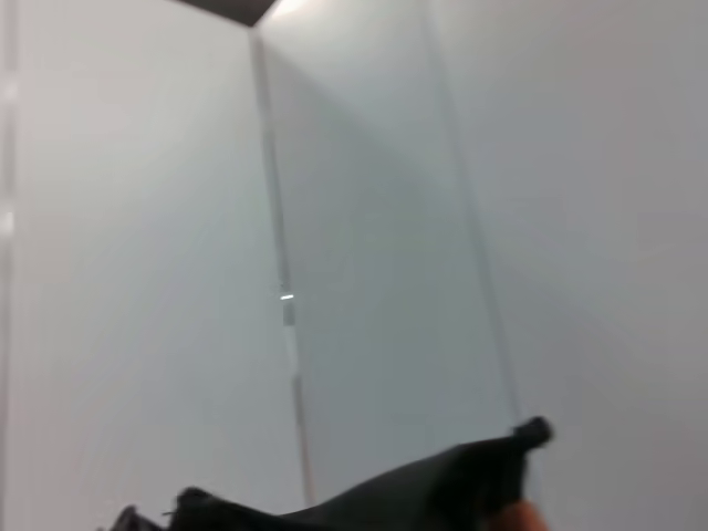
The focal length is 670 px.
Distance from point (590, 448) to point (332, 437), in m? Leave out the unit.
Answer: 0.398
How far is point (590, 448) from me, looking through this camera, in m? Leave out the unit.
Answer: 0.623
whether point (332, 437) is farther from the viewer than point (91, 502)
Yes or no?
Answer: yes
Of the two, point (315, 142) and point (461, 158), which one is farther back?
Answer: point (315, 142)
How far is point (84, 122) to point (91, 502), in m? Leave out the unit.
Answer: 0.498
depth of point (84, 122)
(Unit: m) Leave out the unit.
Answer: 0.927
